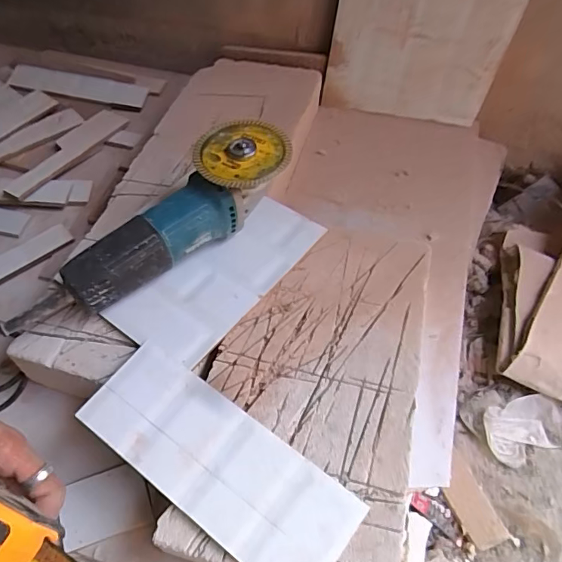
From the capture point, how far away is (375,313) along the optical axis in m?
0.492

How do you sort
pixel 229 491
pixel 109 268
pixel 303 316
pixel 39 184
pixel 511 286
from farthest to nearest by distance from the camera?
pixel 511 286 > pixel 39 184 > pixel 303 316 > pixel 109 268 > pixel 229 491

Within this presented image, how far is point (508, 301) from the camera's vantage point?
714 millimetres

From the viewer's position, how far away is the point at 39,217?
636 millimetres

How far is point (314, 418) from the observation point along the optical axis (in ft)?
1.349

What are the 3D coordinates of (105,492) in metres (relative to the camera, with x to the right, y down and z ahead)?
(-0.177, 0.213, 0.411)

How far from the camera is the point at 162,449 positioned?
1.201ft

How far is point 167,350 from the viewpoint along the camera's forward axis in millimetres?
424

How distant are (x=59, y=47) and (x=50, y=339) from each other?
72.8 cm

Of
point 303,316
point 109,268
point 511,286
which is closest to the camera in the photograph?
point 109,268

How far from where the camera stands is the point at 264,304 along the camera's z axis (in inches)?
19.01

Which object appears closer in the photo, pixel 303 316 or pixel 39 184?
pixel 303 316

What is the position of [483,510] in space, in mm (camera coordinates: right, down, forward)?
(252, 290, 567)

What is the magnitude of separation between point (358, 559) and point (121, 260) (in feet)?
1.098

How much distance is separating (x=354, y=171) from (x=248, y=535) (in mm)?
554

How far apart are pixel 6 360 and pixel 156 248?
0.241m

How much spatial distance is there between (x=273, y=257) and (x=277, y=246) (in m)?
0.017

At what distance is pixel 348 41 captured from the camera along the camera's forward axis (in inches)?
29.93

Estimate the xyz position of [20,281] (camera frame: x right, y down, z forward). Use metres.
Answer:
(-0.346, 0.001, 0.565)

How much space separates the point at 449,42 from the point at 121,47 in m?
0.565

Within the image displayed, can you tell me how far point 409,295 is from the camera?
0.511 m

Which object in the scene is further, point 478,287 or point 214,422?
point 478,287

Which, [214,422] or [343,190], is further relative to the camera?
[343,190]
